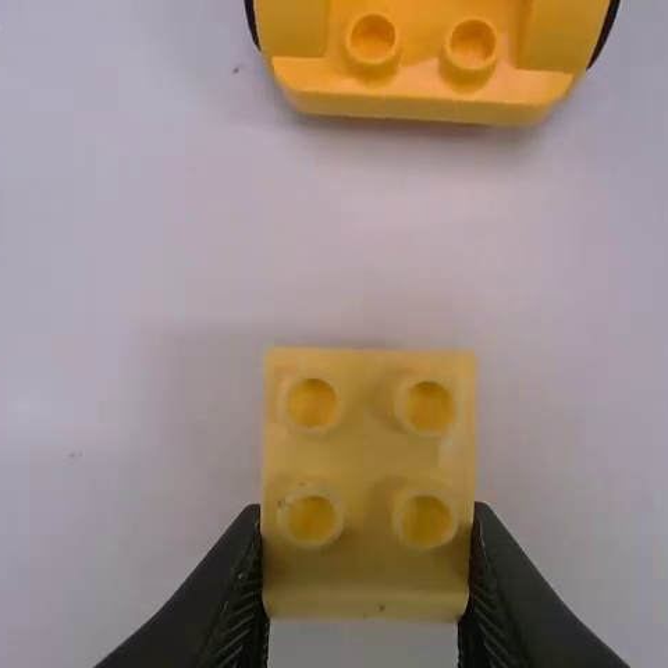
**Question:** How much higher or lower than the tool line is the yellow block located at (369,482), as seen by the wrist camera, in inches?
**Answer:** up: 0.7

